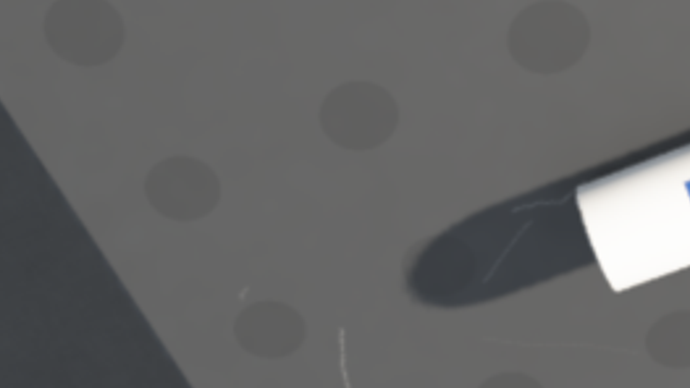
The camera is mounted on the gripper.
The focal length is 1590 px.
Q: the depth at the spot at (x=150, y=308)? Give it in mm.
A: 285 millimeters
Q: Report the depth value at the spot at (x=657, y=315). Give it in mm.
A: 286 millimeters
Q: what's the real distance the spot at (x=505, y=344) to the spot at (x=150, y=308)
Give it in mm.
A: 65 millimeters
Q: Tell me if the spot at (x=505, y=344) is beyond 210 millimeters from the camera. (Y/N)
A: Y
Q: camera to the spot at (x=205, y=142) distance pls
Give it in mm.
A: 267 millimeters
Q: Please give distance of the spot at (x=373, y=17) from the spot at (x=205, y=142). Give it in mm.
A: 36 millimeters
